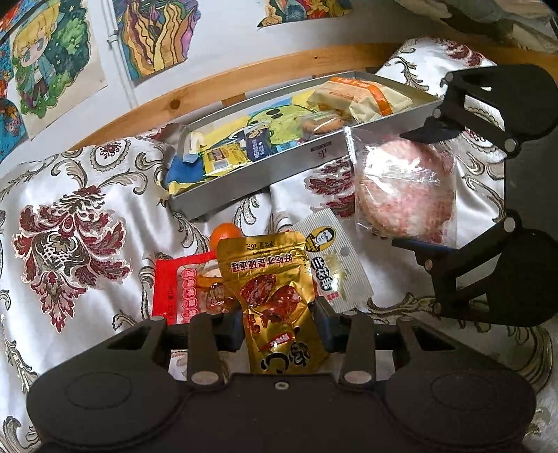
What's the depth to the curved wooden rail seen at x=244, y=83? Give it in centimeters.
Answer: Roughly 42.5 cm.
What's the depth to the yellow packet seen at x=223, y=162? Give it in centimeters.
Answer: Roughly 27.4 cm.
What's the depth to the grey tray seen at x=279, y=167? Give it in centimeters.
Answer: Roughly 27.1 cm.
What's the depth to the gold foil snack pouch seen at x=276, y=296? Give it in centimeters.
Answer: Roughly 14.6 cm.
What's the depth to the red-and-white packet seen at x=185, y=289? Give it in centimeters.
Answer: Roughly 20.5 cm.
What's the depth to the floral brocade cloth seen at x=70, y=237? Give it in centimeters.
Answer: Roughly 21.1 cm.
